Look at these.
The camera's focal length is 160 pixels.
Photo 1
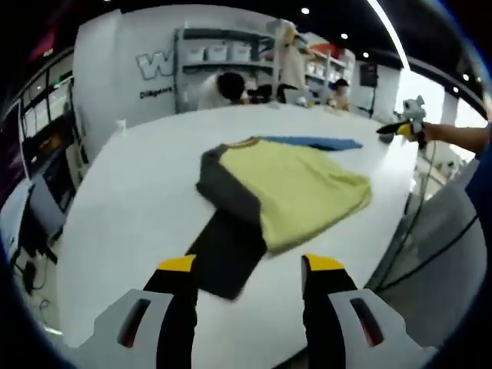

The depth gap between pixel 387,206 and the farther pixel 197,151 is 18.8 cm.
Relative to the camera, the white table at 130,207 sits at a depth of 25.9 cm.
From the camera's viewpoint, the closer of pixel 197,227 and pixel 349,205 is pixel 197,227.
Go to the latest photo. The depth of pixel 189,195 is 29.8 cm.
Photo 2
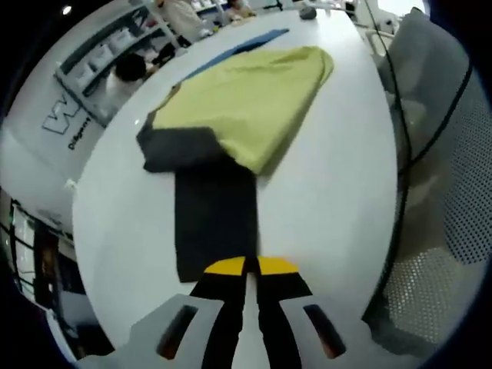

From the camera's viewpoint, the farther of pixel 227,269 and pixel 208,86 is pixel 208,86.
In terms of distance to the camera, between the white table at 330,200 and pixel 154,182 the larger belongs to pixel 154,182.
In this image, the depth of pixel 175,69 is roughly 55.2 cm.
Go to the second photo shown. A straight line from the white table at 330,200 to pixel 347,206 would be 1.6 cm long.
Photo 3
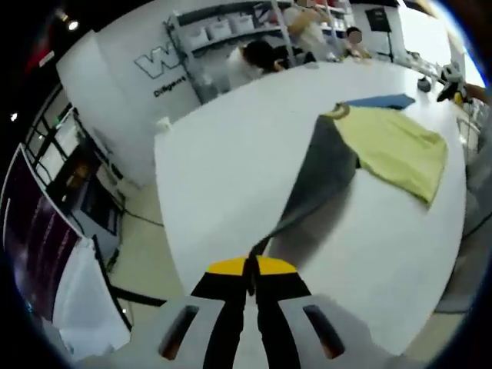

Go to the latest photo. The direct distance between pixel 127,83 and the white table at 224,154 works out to 241.1 cm.
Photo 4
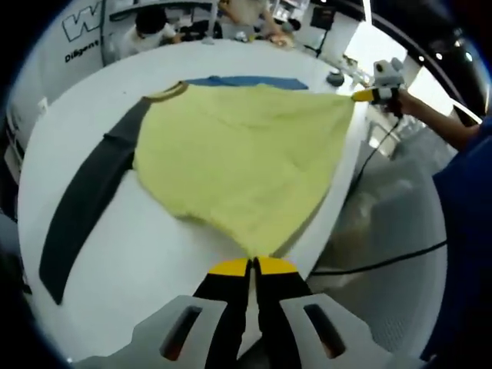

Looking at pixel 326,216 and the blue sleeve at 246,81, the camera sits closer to pixel 326,216.
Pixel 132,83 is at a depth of 33.9 cm.
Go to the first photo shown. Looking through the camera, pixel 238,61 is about 190.9 cm away.
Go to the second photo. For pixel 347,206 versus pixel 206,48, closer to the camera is pixel 347,206.
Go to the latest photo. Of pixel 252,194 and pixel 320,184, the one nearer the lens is pixel 252,194.
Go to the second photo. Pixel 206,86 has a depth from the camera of 29.5 cm.
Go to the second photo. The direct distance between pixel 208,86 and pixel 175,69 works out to 48.8 cm.
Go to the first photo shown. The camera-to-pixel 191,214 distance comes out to 26.0 cm.
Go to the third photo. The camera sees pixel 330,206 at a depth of 24.1 cm.
